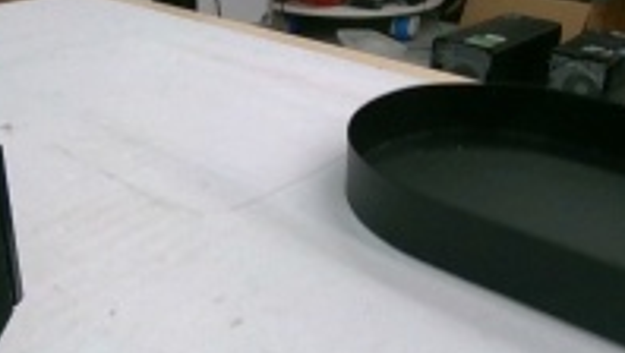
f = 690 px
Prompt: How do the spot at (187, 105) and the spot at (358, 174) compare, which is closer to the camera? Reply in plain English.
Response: It's the spot at (358, 174).

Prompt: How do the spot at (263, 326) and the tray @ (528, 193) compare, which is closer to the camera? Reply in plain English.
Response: It's the spot at (263, 326).

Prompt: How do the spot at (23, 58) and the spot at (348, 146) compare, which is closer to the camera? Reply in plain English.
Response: It's the spot at (348, 146).

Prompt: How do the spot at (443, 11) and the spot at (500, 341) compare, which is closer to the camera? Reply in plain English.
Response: It's the spot at (500, 341).

